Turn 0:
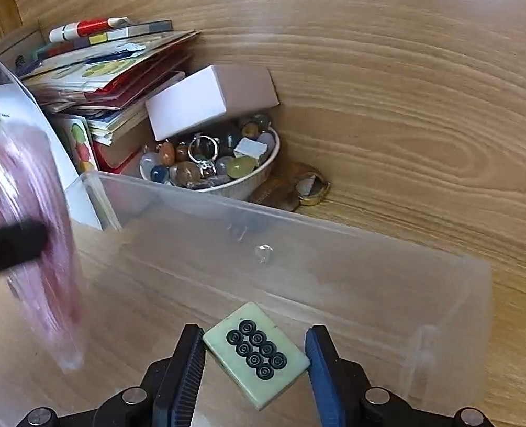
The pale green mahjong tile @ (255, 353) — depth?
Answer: The camera is 0.103m from the pale green mahjong tile @ (255, 353).
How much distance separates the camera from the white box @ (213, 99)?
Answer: Roughly 0.196m.
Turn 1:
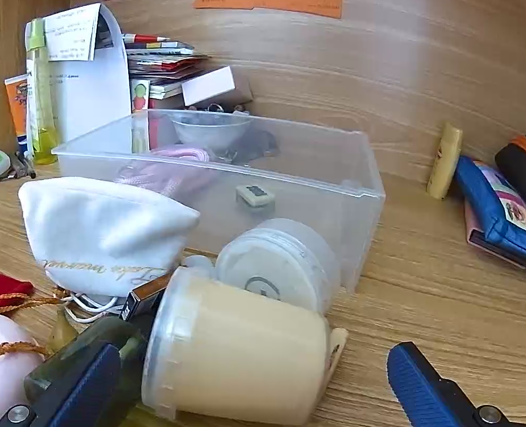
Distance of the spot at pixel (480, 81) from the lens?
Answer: Its depth is about 0.348m.
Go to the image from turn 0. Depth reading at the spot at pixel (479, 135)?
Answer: About 0.194m.
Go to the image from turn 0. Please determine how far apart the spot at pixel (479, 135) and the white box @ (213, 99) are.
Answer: It's about 0.188m.
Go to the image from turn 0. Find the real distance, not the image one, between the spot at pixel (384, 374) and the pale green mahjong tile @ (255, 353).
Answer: Straight line: 0.103m.
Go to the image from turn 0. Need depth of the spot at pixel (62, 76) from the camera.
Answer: I'd say 0.196m.
